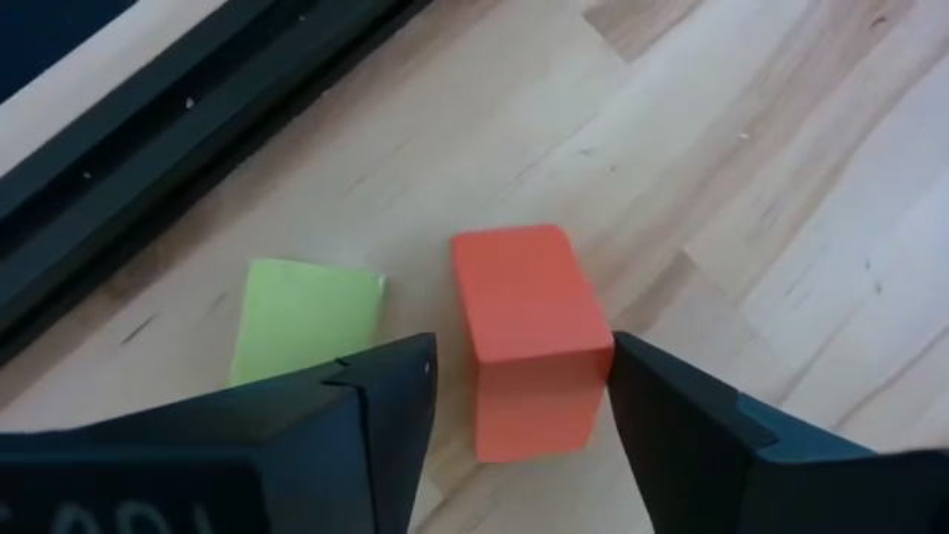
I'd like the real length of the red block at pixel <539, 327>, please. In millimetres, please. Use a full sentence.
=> Tip to tip, the red block at pixel <539, 327> measures about 55 millimetres.
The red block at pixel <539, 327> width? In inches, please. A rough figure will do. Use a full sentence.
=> For the red block at pixel <539, 327>, the width is 1 inch.
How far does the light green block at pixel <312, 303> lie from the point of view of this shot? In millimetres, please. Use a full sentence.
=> The light green block at pixel <312, 303> sits 102 millimetres from the camera.
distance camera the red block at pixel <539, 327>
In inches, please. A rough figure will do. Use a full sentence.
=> The estimated depth of the red block at pixel <539, 327> from the camera is 4 inches.
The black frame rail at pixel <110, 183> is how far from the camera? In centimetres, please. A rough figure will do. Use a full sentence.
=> The depth of the black frame rail at pixel <110, 183> is 10 centimetres.
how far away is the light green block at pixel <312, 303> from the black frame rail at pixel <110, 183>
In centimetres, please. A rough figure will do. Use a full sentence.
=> The segment joining the black frame rail at pixel <110, 183> and the light green block at pixel <312, 303> has a length of 5 centimetres.
